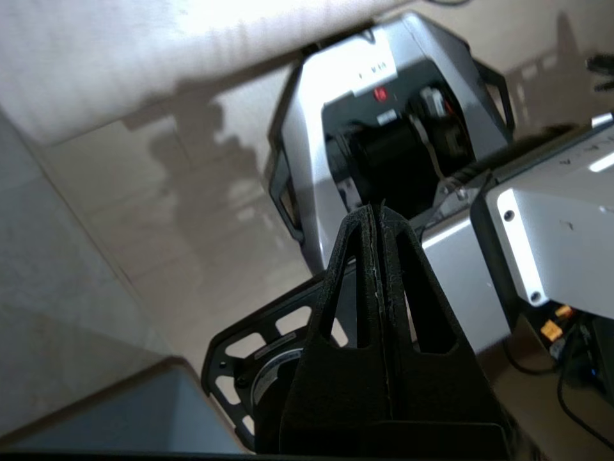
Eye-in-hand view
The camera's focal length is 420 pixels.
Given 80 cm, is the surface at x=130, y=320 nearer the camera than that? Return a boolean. false
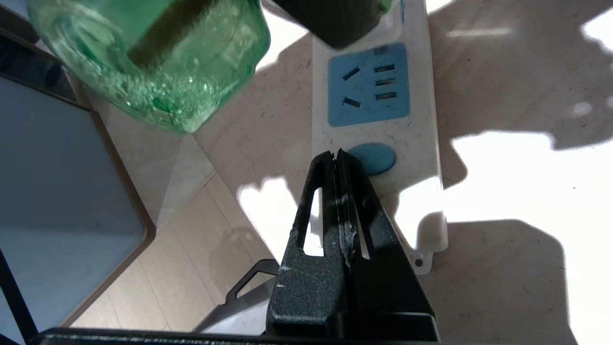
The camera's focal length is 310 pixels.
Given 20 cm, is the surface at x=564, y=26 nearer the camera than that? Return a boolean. true
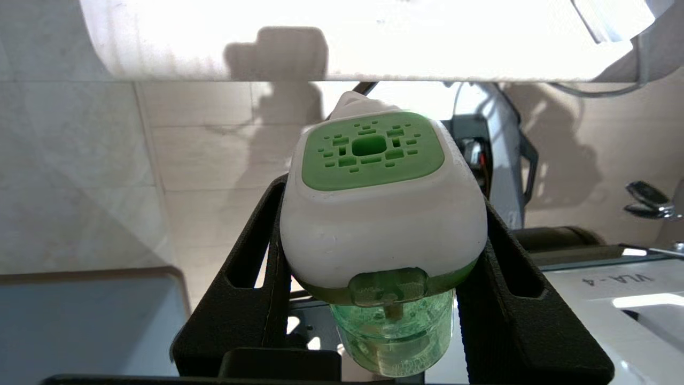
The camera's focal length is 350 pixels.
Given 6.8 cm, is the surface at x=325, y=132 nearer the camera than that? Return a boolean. false
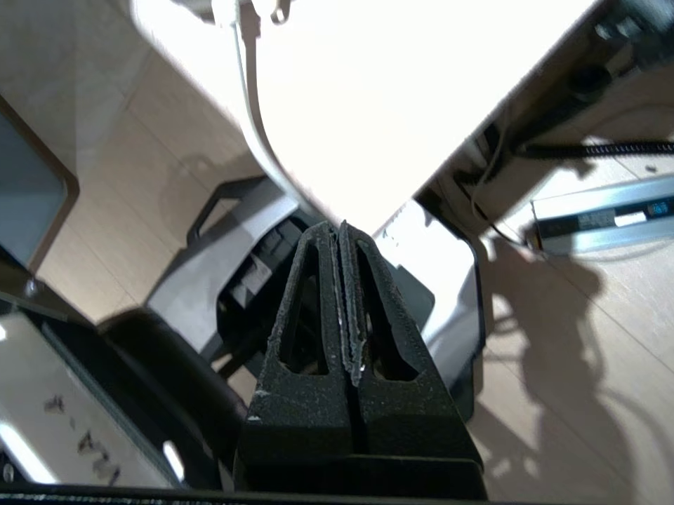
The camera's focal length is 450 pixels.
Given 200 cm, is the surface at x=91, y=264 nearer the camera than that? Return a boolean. true
